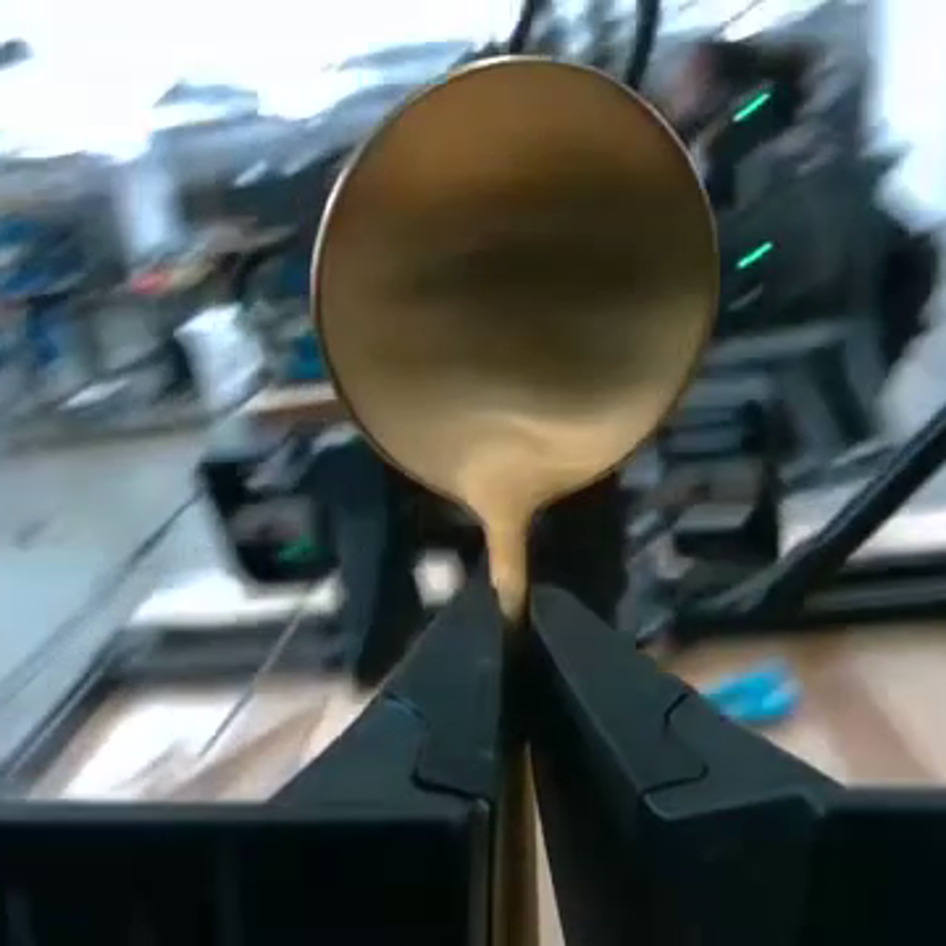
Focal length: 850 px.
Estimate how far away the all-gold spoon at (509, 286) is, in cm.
10.8
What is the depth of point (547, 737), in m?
0.083
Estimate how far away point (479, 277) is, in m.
0.113
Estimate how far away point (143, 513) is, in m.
3.727
